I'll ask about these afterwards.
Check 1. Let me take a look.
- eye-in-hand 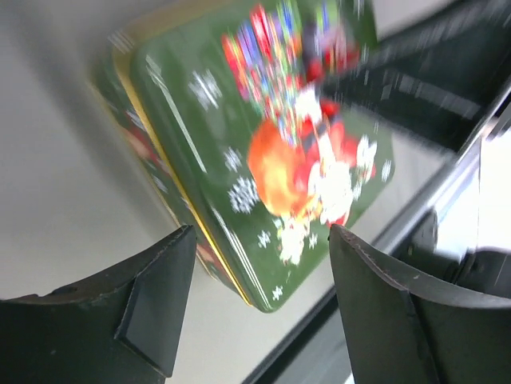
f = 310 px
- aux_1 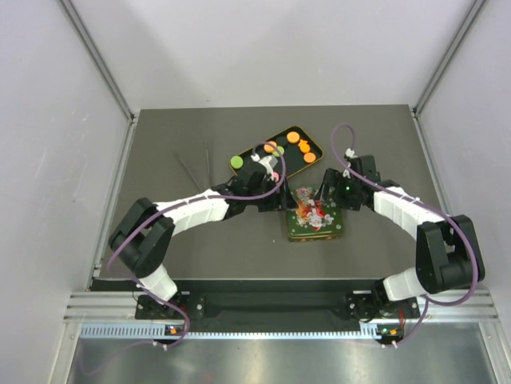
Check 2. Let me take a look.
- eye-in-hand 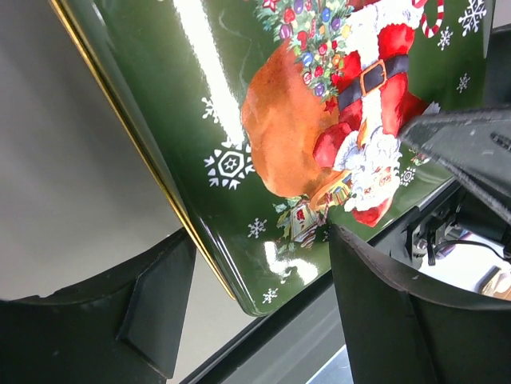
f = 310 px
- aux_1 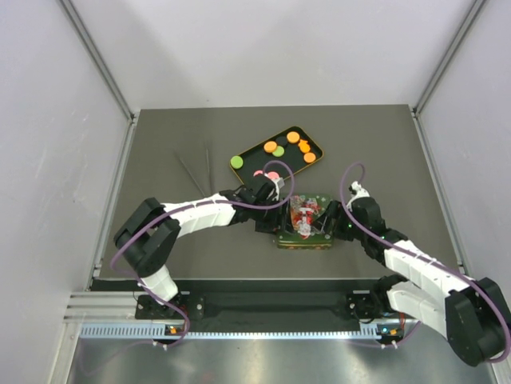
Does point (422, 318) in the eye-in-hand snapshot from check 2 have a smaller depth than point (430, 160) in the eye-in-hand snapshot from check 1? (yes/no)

yes

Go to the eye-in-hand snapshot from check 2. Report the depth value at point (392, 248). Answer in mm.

approximately 340 millimeters

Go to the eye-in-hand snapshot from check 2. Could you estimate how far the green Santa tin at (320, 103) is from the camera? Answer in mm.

approximately 113 millimeters

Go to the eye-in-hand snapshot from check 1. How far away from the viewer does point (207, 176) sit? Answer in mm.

approximately 150 millimeters

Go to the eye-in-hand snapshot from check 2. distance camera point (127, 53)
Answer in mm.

approximately 77 millimeters

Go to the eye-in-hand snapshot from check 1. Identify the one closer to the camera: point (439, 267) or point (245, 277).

point (245, 277)

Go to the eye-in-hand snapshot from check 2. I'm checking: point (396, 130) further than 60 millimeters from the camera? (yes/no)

yes

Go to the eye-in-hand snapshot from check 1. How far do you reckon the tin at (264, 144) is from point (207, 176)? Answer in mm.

approximately 36 millimeters

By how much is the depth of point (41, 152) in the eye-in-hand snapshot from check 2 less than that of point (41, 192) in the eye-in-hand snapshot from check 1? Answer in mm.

37 millimeters

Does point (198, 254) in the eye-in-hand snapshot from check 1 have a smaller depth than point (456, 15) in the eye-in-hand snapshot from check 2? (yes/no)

no

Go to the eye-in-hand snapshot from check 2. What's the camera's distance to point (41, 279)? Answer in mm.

approximately 142 millimeters

